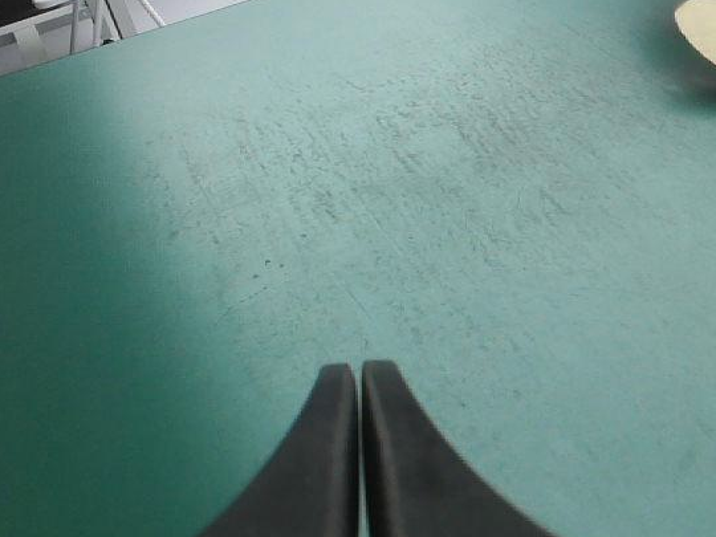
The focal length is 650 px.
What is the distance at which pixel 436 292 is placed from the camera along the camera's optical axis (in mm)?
367

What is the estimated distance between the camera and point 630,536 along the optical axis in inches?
10.32

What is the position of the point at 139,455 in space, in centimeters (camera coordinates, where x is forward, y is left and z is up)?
(31.9, 10.4, -8.9)

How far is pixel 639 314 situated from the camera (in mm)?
337

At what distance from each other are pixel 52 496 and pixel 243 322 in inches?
4.86

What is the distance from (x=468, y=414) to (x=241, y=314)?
141 millimetres

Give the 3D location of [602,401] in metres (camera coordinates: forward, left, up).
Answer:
(0.305, -0.111, -0.060)

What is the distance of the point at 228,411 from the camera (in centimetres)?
33.0

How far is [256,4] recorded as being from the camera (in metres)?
0.71

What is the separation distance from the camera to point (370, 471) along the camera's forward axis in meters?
0.10

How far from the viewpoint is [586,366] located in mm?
319

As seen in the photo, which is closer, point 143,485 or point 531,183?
point 143,485

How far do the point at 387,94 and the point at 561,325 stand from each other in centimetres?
27.0

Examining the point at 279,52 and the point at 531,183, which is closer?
the point at 531,183

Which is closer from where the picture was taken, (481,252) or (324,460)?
(324,460)

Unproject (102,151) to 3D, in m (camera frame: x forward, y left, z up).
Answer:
(0.532, 0.208, 0.096)

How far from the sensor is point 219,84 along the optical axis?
0.59 meters

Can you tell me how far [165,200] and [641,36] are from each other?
1.324 ft

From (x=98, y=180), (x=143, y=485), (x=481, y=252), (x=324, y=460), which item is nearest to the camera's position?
(x=324, y=460)

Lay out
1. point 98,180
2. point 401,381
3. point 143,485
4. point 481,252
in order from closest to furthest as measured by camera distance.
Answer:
point 401,381 → point 143,485 → point 481,252 → point 98,180

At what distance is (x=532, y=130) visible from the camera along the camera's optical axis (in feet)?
1.53
